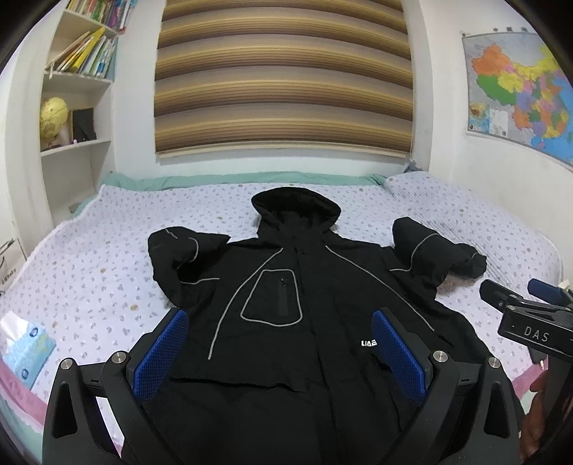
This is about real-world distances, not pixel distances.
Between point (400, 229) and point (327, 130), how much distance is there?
2.259ft

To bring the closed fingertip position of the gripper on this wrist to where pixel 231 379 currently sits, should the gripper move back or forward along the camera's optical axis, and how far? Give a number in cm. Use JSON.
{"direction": "forward", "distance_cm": 9.7}

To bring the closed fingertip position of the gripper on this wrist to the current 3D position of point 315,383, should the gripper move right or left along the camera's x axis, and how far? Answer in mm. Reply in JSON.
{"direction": "right", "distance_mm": 39}

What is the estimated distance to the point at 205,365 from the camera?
0.803 ft

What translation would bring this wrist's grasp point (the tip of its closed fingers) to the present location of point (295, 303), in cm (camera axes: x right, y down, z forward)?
(1.9, 7.6, 26.2)

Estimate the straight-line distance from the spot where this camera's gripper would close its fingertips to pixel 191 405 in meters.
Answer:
0.173

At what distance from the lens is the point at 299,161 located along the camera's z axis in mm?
1051

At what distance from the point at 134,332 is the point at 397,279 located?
554 millimetres

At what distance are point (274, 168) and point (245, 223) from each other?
0.466 m

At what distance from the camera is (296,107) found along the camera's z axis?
88.8cm

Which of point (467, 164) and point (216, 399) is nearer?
point (216, 399)

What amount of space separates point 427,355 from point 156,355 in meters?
0.112

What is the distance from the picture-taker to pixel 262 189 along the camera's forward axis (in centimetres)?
95.5

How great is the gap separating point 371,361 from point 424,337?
11.3cm

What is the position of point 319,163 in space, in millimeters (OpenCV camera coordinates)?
(174, -409, 1063)

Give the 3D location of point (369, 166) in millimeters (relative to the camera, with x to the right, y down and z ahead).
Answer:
(454, -416, 1085)

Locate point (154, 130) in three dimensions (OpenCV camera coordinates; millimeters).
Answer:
(-673, -578, 873)

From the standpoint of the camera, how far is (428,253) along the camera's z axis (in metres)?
0.397

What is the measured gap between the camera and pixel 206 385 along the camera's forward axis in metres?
0.207

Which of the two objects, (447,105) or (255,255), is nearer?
(255,255)

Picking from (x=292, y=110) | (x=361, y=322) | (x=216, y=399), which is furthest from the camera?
(x=292, y=110)

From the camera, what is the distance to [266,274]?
47.0 cm

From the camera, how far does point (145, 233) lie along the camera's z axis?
62.9 cm

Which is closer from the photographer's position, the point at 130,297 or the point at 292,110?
the point at 130,297

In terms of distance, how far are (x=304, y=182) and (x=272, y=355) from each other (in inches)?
34.69

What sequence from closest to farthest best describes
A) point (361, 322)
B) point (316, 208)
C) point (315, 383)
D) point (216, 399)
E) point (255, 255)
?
1. point (216, 399)
2. point (315, 383)
3. point (361, 322)
4. point (255, 255)
5. point (316, 208)

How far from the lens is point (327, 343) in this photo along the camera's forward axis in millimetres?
302
